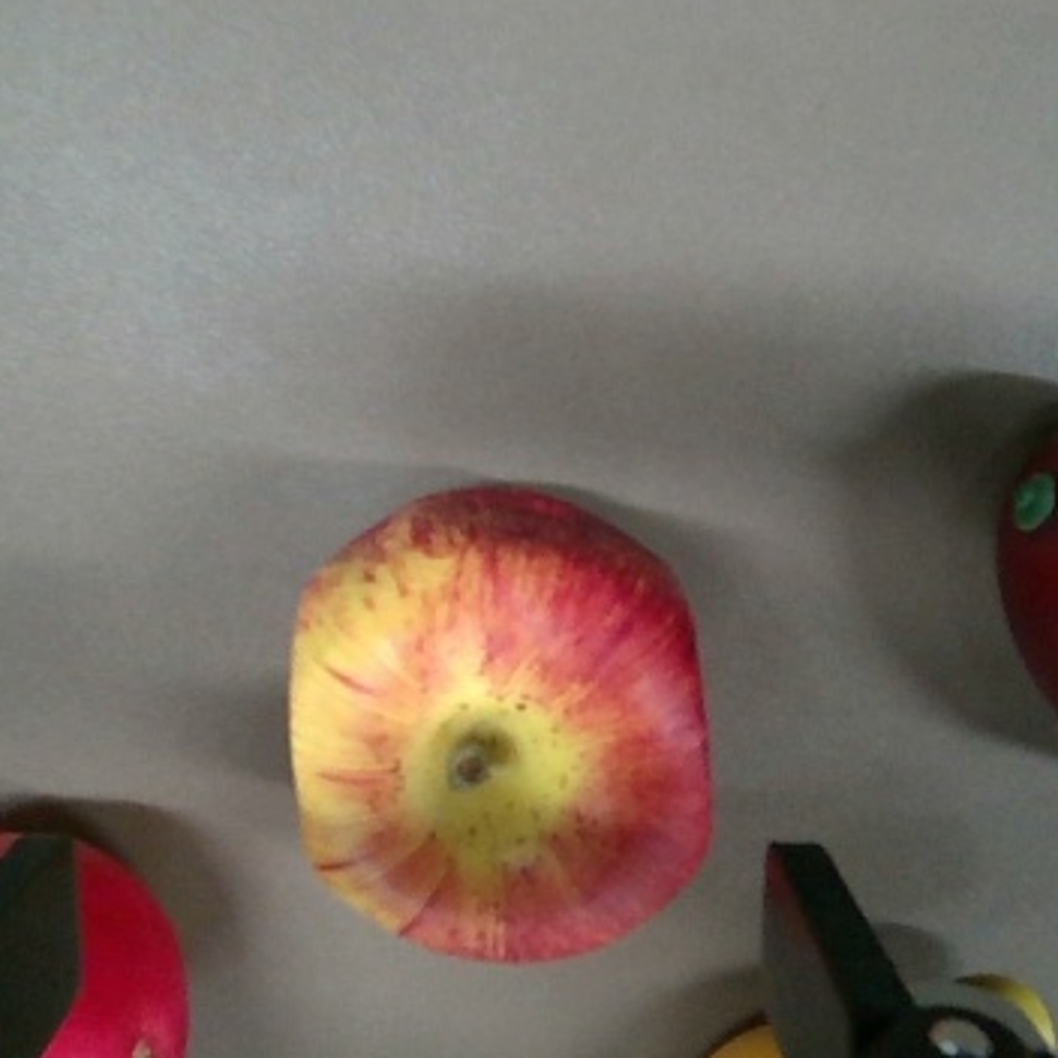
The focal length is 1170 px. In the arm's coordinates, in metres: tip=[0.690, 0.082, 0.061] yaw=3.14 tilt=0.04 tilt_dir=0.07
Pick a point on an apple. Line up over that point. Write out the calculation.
Apple: at (503, 722)
Spot straight below the gripper: (422, 899)
Offset right in the picture ≈ 0.012 m
Offset up in the picture ≈ 0.025 m
Picture right, in the arm's axes = (cos(yaw), sin(yaw)) = (cos(3.14), sin(3.14)) = (-1.000, 0.002)
Picture up, in the arm's axes = (-sin(yaw), cos(yaw)) = (-0.002, -1.000)
Move = offset right × picture right + offset up × picture up = 0.012 × (-1.000, 0.002) + 0.025 × (-0.002, -1.000) = (-0.012, -0.025) m
Target = tip + move = (0.690, 0.082) + (-0.012, -0.025) = (0.678, 0.057) m
Length of the move = √((-0.012)² + (-0.025)²) = 0.028 m
Lined up before moving (within 0.02 m)? 0.028 ≥ 0.02, so no
